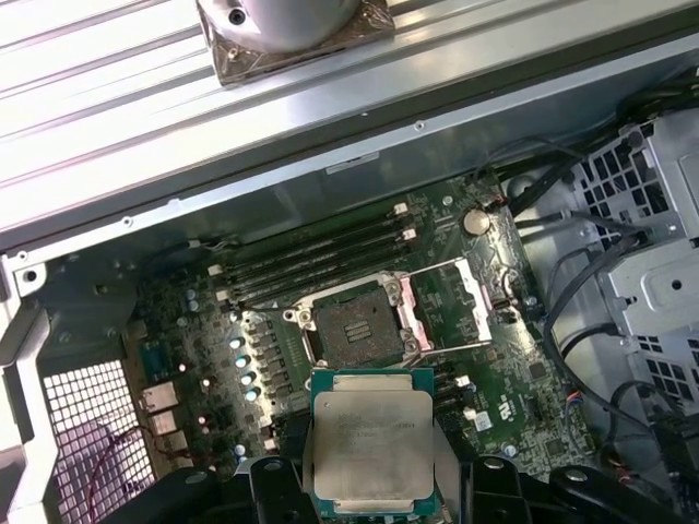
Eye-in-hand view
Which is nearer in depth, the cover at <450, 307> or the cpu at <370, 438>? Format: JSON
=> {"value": "cpu"}
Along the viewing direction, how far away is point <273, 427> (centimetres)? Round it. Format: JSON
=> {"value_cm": 32}
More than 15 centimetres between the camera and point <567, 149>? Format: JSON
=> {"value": true}
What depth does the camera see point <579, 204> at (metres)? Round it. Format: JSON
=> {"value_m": 0.35}
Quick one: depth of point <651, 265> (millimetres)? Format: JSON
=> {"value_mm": 254}
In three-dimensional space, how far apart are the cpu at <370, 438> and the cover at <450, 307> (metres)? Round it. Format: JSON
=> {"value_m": 0.20}
